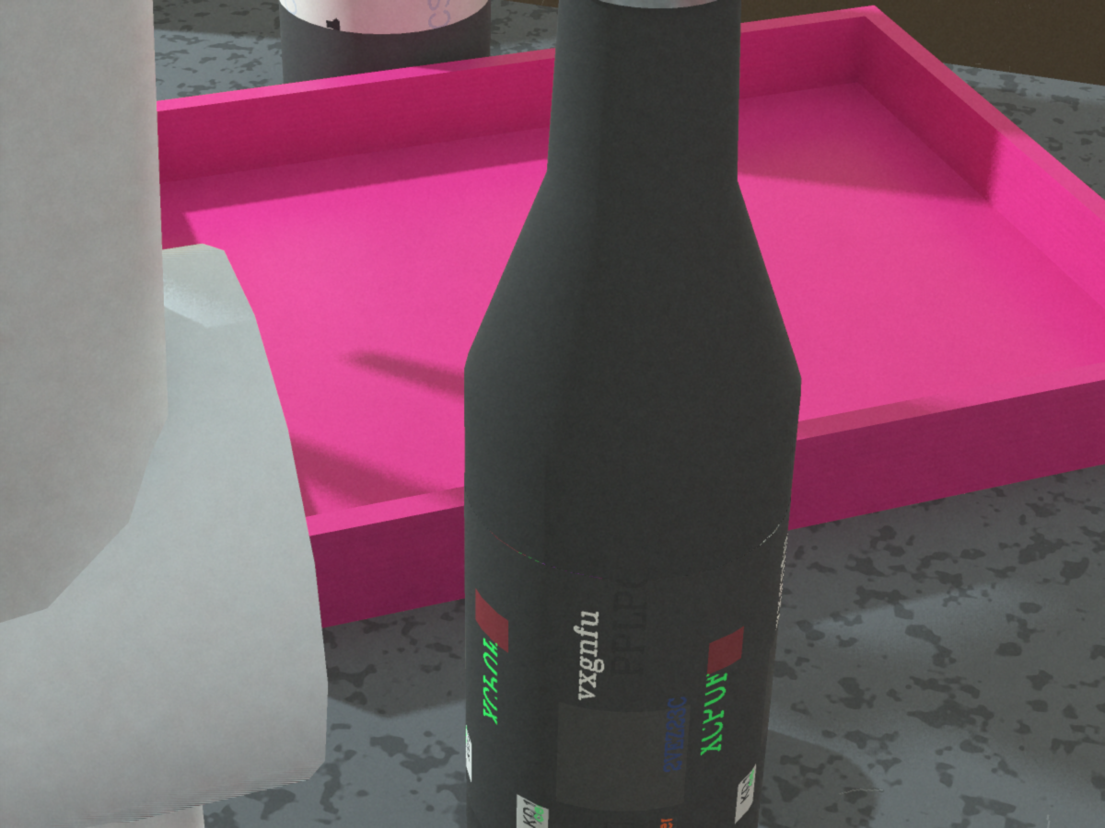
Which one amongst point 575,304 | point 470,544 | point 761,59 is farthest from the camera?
point 761,59

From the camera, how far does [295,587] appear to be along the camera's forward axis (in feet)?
0.828

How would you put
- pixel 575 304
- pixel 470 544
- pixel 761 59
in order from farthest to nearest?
pixel 761 59
pixel 470 544
pixel 575 304

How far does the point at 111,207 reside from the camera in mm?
210

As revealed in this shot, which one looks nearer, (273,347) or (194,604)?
(194,604)

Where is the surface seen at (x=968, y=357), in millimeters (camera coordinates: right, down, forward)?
(124, -17, 638)

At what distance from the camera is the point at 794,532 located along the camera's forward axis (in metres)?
0.570

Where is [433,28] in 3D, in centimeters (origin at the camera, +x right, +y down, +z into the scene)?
(-4.1, -13.3, 73.8)

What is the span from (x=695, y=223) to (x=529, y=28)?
1.659ft

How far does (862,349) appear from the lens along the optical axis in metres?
0.641

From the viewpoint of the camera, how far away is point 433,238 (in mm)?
692

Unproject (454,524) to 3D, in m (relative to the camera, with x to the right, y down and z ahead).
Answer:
(-0.024, 0.028, 0.530)

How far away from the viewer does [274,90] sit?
72.0 cm

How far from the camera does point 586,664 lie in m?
0.380

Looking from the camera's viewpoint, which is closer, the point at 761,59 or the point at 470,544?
the point at 470,544

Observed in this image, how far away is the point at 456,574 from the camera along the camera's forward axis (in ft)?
1.769

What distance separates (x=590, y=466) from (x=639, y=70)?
0.221ft

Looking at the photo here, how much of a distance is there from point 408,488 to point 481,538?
19.7 centimetres

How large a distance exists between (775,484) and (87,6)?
0.675 ft

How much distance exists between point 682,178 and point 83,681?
13.9 cm

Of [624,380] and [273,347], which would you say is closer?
[624,380]

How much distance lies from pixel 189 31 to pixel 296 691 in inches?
24.01

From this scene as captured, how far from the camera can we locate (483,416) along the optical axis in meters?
0.367
